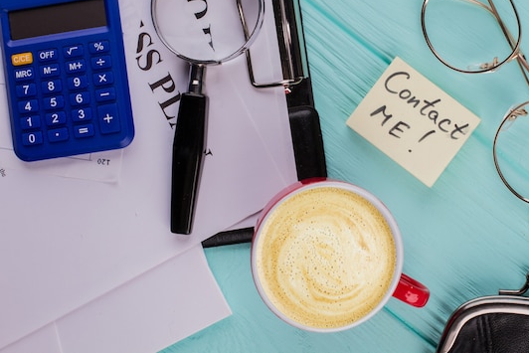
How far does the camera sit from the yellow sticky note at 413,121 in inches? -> 19.4 inches.
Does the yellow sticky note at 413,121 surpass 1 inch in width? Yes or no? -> Yes.
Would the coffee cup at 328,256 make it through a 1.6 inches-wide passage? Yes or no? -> No.
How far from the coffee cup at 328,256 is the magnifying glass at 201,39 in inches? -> 5.4 inches.
